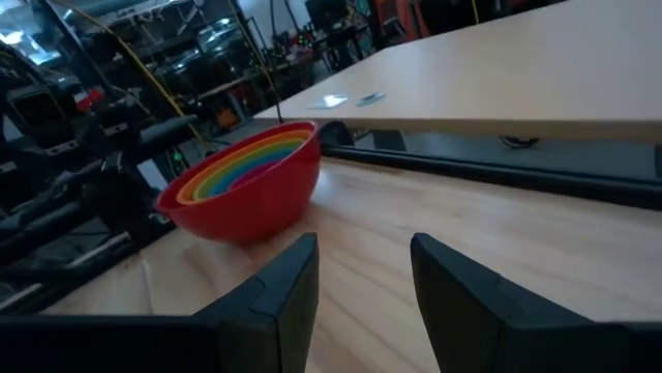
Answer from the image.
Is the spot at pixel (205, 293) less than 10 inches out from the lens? no
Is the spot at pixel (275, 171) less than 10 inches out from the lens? no
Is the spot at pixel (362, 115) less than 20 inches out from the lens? no
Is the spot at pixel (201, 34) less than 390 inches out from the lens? yes
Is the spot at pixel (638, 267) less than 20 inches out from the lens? yes
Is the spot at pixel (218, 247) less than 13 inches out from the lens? no
